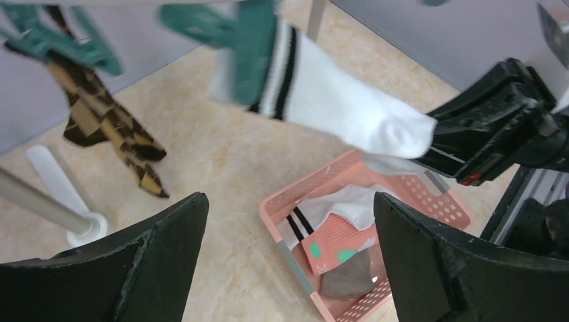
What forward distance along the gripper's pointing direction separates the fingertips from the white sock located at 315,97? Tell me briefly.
I'd say 8 cm.

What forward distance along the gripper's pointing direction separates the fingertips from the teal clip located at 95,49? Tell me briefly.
I'd say 11 cm.

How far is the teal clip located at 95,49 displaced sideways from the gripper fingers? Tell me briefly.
From here, 13 cm left.

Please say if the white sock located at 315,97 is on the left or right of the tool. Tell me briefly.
right

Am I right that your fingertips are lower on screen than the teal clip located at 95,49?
Yes.

